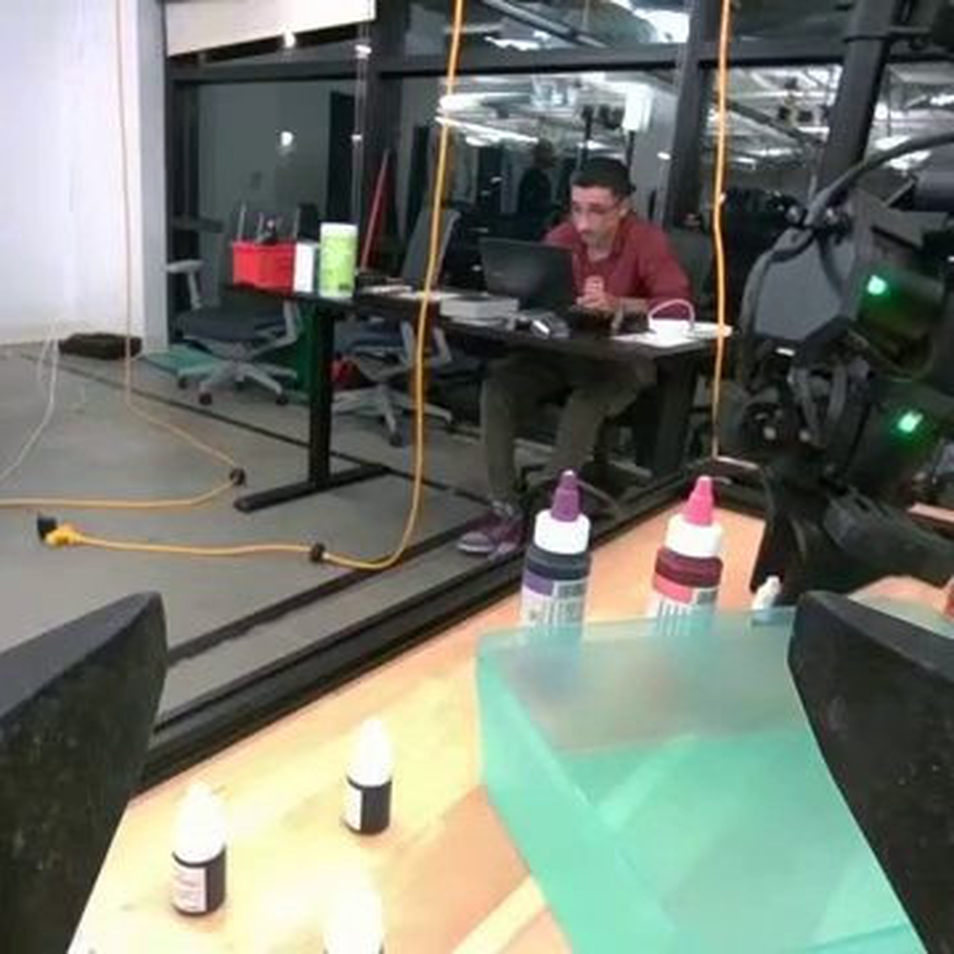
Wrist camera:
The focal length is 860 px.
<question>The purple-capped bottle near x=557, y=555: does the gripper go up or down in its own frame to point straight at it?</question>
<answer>Down.</answer>
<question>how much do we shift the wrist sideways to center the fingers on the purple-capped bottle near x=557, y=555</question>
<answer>6.5 centimeters right.</answer>
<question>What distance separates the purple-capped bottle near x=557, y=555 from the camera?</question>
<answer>44.4 centimeters.</answer>
